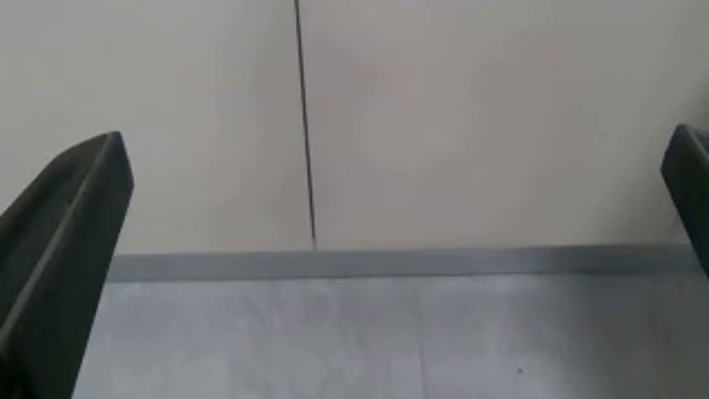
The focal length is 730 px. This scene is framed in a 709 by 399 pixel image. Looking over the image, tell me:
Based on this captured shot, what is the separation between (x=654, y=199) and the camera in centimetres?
77.2

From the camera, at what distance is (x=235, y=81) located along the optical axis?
0.651 meters

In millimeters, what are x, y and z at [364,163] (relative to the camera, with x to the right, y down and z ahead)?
(9, -36, 726)

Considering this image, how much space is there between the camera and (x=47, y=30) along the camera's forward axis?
0.608 metres

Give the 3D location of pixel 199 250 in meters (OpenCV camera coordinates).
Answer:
(-0.173, 0.056, 0.810)

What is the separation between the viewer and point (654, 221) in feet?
2.611

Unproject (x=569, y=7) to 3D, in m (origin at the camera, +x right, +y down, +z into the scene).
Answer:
(0.181, -0.162, 0.612)

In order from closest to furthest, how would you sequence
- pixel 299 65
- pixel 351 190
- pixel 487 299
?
pixel 299 65 → pixel 351 190 → pixel 487 299

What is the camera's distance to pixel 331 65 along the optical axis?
2.111 feet

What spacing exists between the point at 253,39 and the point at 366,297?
403 mm

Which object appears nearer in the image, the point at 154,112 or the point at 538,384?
the point at 154,112

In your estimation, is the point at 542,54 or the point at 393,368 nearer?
the point at 542,54

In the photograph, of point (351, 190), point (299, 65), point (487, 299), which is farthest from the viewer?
point (487, 299)

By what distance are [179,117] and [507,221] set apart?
14.27 inches

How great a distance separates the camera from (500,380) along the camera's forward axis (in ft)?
2.734

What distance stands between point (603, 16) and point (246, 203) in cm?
38.9

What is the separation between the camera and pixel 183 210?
76.5 centimetres

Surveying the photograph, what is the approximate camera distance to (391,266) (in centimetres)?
92.3

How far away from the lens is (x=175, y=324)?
2.903 ft

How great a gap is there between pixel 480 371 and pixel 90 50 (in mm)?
542

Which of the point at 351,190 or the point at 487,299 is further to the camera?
the point at 487,299

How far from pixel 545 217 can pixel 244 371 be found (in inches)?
15.05

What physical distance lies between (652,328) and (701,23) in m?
0.399
